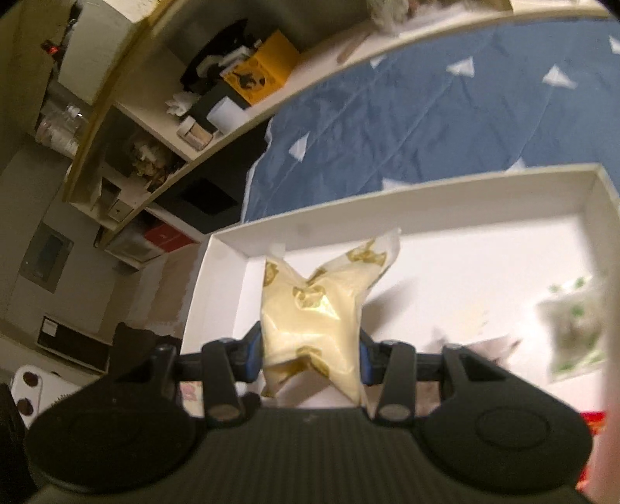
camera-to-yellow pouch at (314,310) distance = 12.6 cm.
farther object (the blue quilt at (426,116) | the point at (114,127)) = The point at (114,127).
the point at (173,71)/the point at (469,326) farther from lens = The point at (173,71).
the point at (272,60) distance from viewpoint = 46.8 cm.
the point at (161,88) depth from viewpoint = 54.1 cm.
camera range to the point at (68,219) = 157.9 cm.
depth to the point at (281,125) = 39.8 cm.
